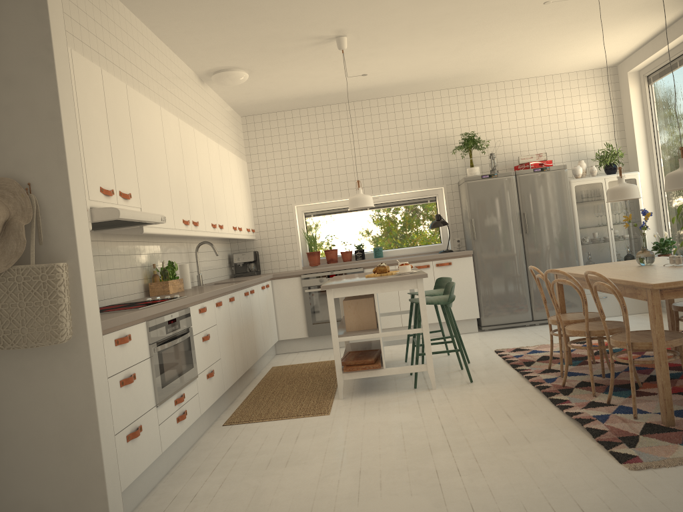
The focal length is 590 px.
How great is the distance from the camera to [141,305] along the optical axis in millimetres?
3286

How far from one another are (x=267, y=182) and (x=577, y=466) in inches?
211

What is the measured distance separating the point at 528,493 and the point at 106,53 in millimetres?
3291

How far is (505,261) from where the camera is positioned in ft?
21.8

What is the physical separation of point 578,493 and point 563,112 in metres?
5.63

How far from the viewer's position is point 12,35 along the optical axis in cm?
237

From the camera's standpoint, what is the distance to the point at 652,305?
3012 mm

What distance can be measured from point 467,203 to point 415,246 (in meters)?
0.99

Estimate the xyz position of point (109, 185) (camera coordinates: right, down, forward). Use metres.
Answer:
(-1.32, -0.38, 3.35)

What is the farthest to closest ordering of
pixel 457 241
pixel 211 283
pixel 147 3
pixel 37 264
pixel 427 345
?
pixel 457 241
pixel 211 283
pixel 427 345
pixel 147 3
pixel 37 264

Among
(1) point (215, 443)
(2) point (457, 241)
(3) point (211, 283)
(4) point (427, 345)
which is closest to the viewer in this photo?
(1) point (215, 443)

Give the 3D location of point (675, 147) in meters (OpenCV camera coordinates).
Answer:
(3.56, -1.11, 6.29)

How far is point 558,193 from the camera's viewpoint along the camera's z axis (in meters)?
6.60

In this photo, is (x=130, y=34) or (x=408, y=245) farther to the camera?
(x=408, y=245)

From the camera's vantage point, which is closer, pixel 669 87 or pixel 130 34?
pixel 130 34

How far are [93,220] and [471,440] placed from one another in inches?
91.9

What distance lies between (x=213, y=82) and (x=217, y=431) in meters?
3.44

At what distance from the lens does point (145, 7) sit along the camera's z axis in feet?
13.1

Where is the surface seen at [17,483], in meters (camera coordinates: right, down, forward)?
(-1.31, 0.93, 2.38)

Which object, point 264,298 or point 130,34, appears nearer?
point 130,34

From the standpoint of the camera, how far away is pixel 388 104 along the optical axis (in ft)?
23.7

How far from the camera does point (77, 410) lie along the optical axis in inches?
93.1

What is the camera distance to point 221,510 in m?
2.69
